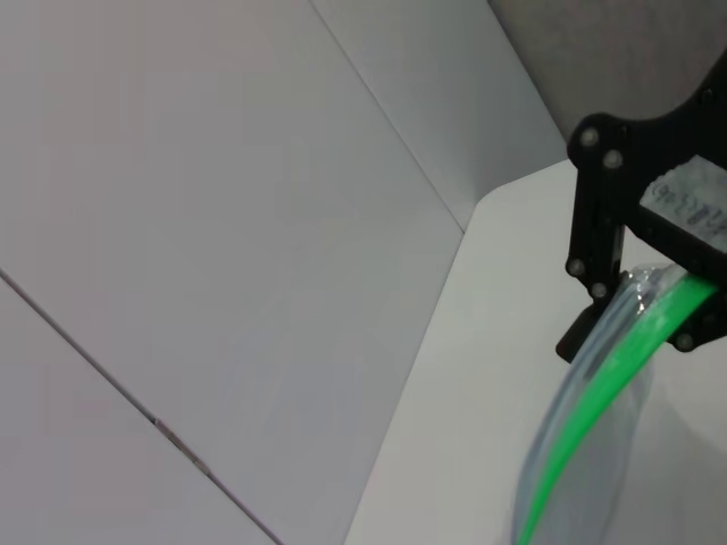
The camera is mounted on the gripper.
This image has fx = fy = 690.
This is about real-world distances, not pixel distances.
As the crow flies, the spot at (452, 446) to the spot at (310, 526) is 110 millimetres.
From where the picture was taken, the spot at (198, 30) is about 486 millimetres away.
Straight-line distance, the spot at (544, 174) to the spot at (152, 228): 434 millimetres.
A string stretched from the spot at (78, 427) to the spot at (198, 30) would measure 283 millimetres.
